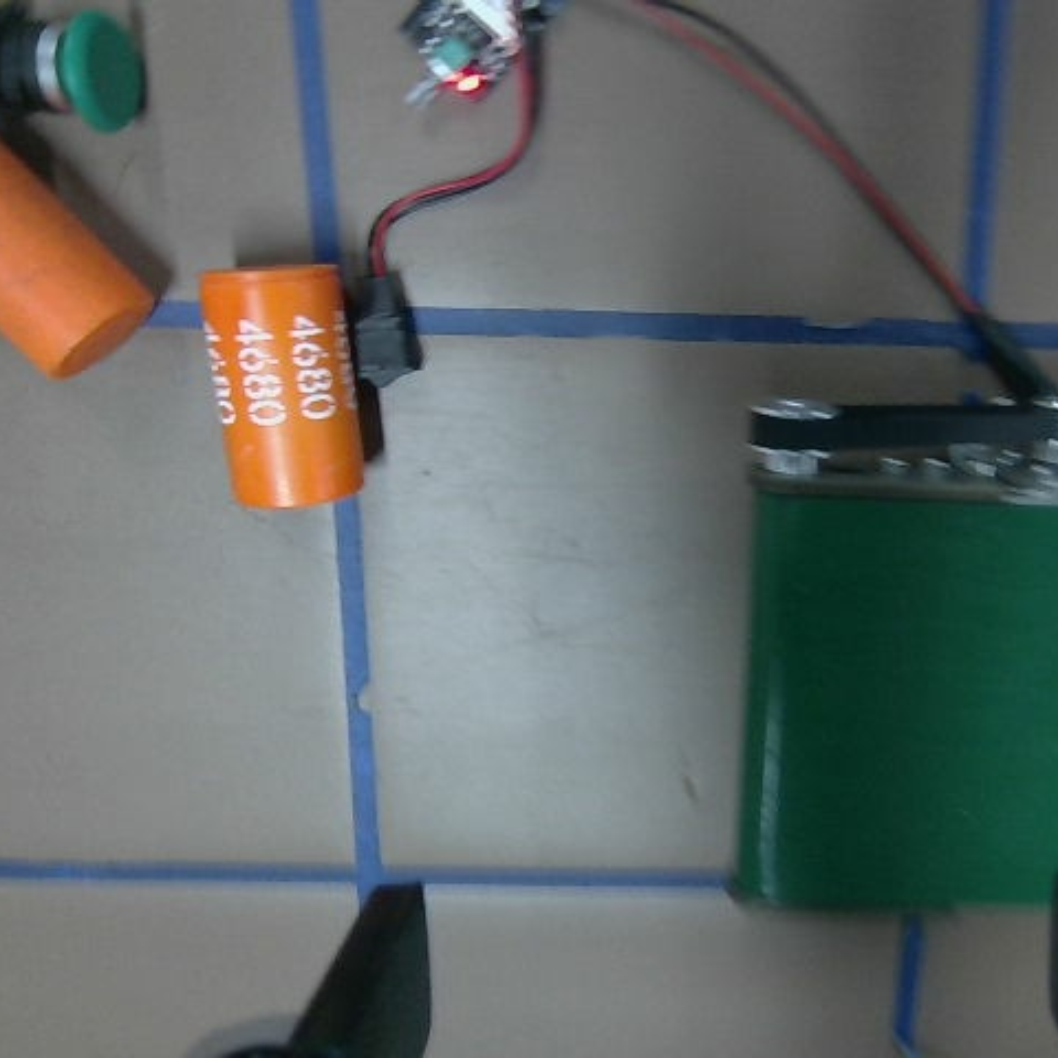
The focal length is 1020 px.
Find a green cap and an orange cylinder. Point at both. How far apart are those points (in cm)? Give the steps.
Green cap: at (100, 65), depth: about 33.5 cm
Orange cylinder: at (36, 274), depth: about 33.7 cm
Offset across the image: about 7.2 cm
Depth offset = 33.7 - 33.5 = 0.2 cm
Distance = sqrt(offset across the image^2 + depth offset^2) = sqrt(7.2^2 + 0.2^2) = 7.2 cm
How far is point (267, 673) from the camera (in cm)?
42.0
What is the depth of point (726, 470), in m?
0.399
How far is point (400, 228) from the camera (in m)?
0.372
